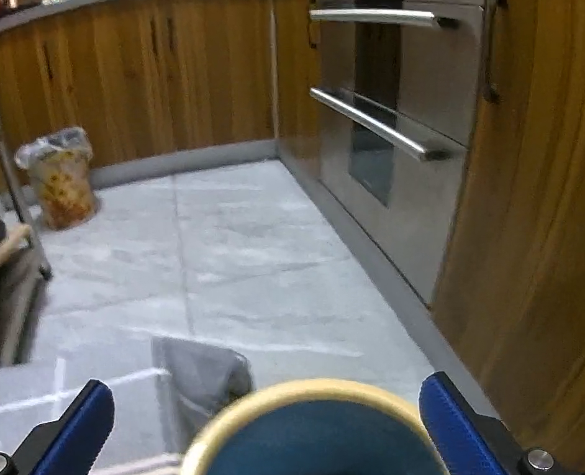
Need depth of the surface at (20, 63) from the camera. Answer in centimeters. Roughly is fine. 105
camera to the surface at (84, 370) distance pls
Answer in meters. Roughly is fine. 0.41
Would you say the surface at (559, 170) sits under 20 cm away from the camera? No.
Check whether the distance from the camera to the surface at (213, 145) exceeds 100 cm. Yes.
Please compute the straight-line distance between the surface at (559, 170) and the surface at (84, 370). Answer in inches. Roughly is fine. 24
